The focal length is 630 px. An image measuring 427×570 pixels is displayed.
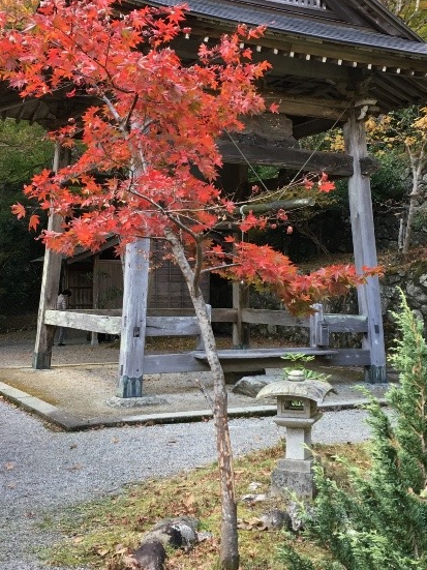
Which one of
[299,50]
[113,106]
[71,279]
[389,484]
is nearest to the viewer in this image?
[389,484]

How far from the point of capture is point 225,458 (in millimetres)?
3081

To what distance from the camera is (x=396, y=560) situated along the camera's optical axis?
5.48 ft

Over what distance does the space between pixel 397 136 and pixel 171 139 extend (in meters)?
10.2

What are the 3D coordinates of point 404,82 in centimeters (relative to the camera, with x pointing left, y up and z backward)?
(-242, 257, -791)

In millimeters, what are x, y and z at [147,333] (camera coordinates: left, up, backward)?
(738, -532, -7057)

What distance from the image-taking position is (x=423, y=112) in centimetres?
1298

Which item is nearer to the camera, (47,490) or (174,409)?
(47,490)

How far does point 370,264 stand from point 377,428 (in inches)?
254

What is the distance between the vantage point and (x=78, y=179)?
4.47 metres

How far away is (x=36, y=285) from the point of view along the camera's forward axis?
20737 mm

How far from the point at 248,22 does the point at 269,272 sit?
12.8ft

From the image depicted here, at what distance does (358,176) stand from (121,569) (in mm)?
6117

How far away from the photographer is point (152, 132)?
3.59 metres

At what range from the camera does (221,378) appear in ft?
10.3

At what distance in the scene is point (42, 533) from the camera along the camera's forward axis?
365 centimetres

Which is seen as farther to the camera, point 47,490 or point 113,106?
point 47,490

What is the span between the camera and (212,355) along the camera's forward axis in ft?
10.4

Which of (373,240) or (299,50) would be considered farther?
(373,240)

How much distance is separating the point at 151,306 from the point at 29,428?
729cm

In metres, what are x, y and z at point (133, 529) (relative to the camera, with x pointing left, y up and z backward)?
(0.45, -1.36, -3.64)

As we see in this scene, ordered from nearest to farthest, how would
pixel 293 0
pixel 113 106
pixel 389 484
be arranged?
pixel 389 484, pixel 113 106, pixel 293 0

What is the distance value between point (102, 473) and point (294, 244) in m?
11.0
